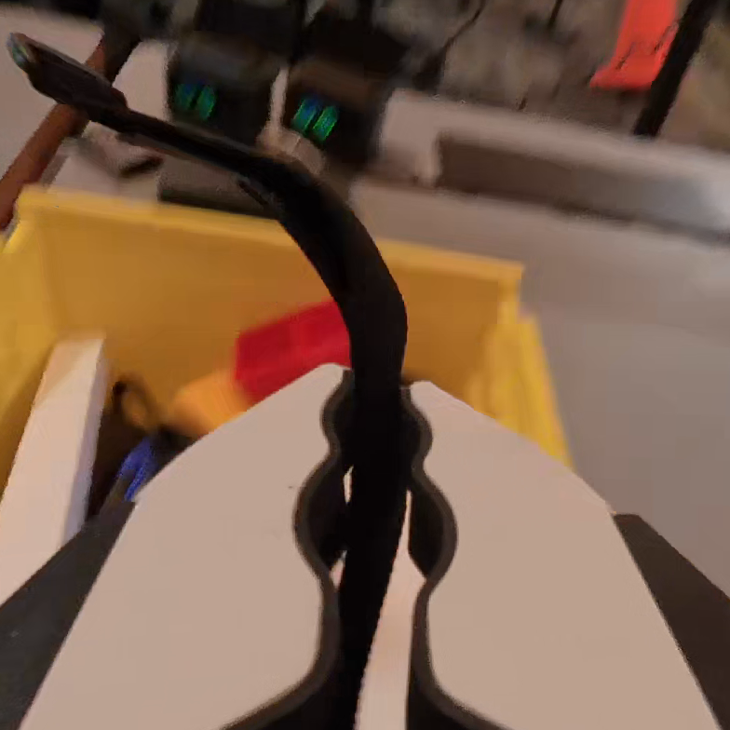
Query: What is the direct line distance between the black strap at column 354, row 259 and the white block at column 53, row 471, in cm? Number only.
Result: 18.3
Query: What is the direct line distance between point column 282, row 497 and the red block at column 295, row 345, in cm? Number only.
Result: 23.8
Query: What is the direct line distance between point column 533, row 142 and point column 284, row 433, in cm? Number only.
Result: 66.8
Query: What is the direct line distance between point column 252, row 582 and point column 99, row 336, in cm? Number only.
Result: 29.0
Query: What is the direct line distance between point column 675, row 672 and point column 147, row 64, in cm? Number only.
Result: 70.6
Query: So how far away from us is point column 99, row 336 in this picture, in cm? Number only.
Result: 34.9
